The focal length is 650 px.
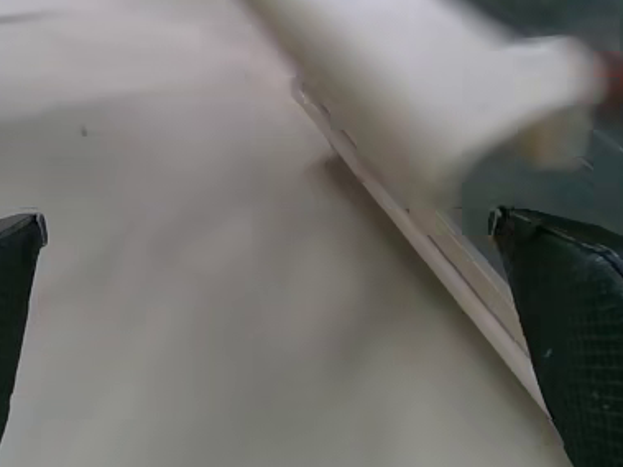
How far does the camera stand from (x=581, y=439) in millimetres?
83

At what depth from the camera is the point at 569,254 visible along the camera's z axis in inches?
3.31

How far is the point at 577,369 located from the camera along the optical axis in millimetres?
82

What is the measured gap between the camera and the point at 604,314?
0.076m

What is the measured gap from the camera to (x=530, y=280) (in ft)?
0.318

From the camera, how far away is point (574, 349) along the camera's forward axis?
8.3cm

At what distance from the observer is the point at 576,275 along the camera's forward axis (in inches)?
3.22

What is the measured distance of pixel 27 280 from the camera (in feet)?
0.302
